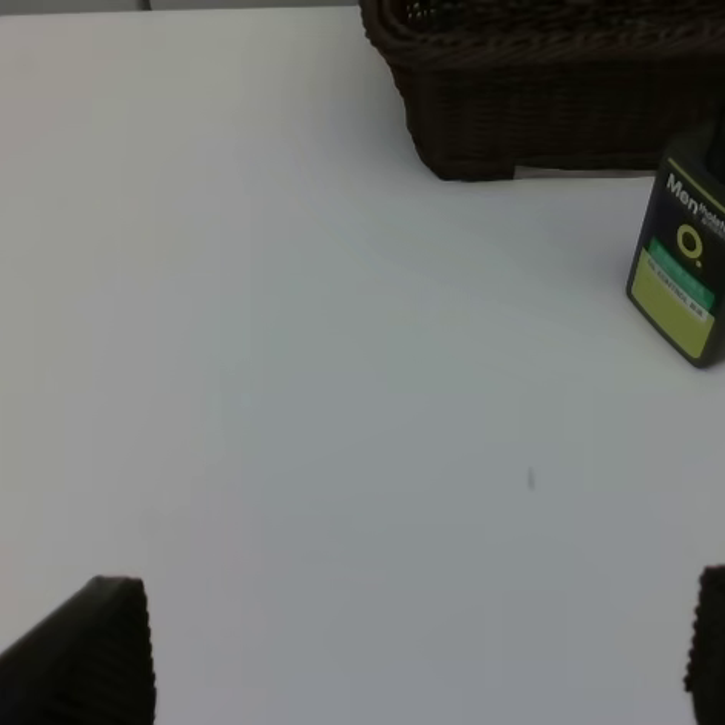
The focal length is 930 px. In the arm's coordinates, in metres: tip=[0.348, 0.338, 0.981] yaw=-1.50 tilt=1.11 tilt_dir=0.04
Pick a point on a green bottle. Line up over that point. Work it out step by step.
Green bottle: pixel (718, 254)
Spot straight below the gripper: below the image
Gap right in the image ≈ 0.138 m
Gap up in the image ≈ 0.228 m
Image right, in the arm's axes = (cos(yaw), sin(yaw)) = (cos(-1.50), sin(-1.50)) = (0.071, -0.997)
Image up, in the arm's axes = (-sin(yaw), cos(yaw)) = (0.997, 0.071)
Move = gap right · image right + gap up · image up = 0.138 · (0.071, -0.997) + 0.228 · (0.997, 0.071) = (0.237, -0.121) m
Target = tip + move = (0.348, 0.338) + (0.237, -0.121) = (0.585, 0.217) m
Distance to move = √(0.237² + (-0.121)²) = 0.266 m
Already lined up (within 0.02 m)? 0.266 ≥ 0.02, so no
